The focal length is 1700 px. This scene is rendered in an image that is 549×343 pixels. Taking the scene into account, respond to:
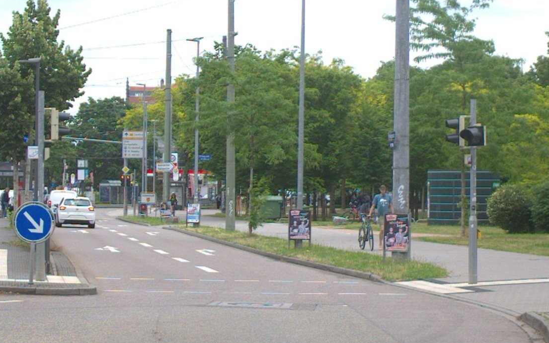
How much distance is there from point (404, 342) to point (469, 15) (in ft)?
126

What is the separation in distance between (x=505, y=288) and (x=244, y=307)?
7055 millimetres

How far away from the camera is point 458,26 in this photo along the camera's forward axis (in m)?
59.9

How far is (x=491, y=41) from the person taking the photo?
196ft

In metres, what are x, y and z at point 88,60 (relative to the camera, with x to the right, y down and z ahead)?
(-4.86, -2.90, 44.42)

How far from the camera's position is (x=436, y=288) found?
3176 cm

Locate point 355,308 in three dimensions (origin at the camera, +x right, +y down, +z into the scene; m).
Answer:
(1.25, 2.10, 26.26)

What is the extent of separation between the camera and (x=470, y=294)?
98.4 feet

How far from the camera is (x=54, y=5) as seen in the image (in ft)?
146

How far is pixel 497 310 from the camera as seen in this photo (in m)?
26.0

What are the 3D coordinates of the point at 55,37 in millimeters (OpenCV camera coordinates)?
(-5649, -3447, 43909)

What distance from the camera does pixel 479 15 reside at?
59.1 metres

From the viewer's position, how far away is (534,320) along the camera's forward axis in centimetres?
2346

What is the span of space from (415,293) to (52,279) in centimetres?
661

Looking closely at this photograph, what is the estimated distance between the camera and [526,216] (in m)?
67.2
